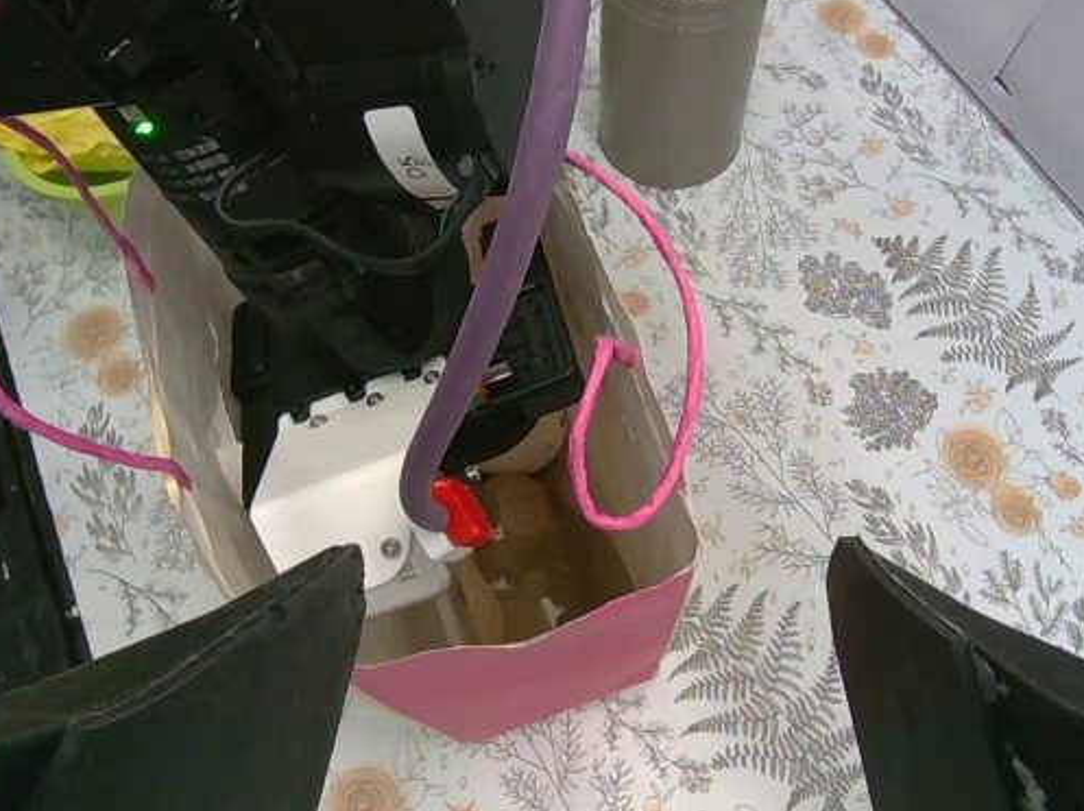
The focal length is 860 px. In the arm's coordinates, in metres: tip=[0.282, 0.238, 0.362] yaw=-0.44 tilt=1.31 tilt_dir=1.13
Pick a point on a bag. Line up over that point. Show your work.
Bag: pixel (184, 391)
Going straight down, the gripper lands at: (595, 762)
Offset right in the image ≈ -0.135 m
Offset up in the image ≈ 0.090 m
Image right, in the arm's axes = (cos(yaw), sin(yaw)) = (cos(-0.44), sin(-0.44)) = (0.905, -0.426)
Image up, in the arm's axes = (-sin(yaw), cos(yaw)) = (0.426, 0.905)
Move = offset right × image right + offset up × image up = -0.135 × (0.905, -0.426) + 0.090 × (0.426, 0.905) = (-0.084, 0.139) m
Target = tip + move = (0.282, 0.238) + (-0.084, 0.139) = (0.198, 0.377) m
Distance to move = √((-0.084)² + 0.139²) = 0.162 m
Lined up already (within 0.02 m)? 0.162 ≥ 0.02, so no
